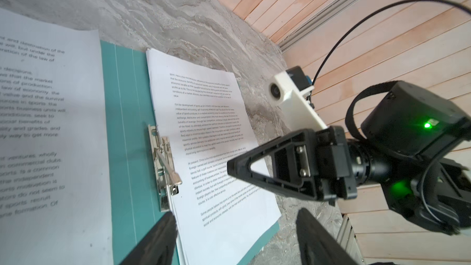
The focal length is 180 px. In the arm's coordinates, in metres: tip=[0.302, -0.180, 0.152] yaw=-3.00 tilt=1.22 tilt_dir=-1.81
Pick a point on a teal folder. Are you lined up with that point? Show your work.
Teal folder: pixel (137, 213)
Where the gripper would land if lowered vertically: (134, 233)
Gap right in the image ~ -0.003 m
Gap up in the image ~ 0.017 m
Image right, in the arm's axes = (cos(yaw), sin(yaw)) = (cos(-3.00), sin(-3.00)) = (-0.990, -0.141)
Image up, in the arm's axes = (-sin(yaw), cos(yaw)) = (0.141, -0.990)
Move = gap right * image right + gap up * image up = -0.003 * (-0.990, -0.141) + 0.017 * (0.141, -0.990) = (0.005, -0.016) m
Target = tip + move = (0.302, -0.180) + (0.005, -0.016) = (0.307, -0.196) m
Distance to move = sqrt(0.005**2 + (-0.016)**2) = 0.017 m
Lined up (within 0.02 m)? 0.017 < 0.02, so yes
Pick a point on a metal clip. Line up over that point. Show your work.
Metal clip: pixel (168, 179)
Where the gripper would land if lowered vertically: (134, 233)
Gap right in the image ~ 0.022 m
Gap up in the image ~ 0.052 m
Image right, in the arm's axes = (cos(yaw), sin(yaw)) = (cos(-3.00), sin(-3.00)) = (-0.990, -0.141)
Image up, in the arm's axes = (-sin(yaw), cos(yaw)) = (0.141, -0.990)
Move = gap right * image right + gap up * image up = 0.022 * (-0.990, -0.141) + 0.052 * (0.141, -0.990) = (-0.014, -0.055) m
Target = tip + move = (0.302, -0.180) + (-0.014, -0.055) = (0.288, -0.235) m
Distance to move = sqrt((-0.014)**2 + (-0.055)**2) = 0.057 m
Already lined up (within 0.02 m)? 0.057 >= 0.02, so no
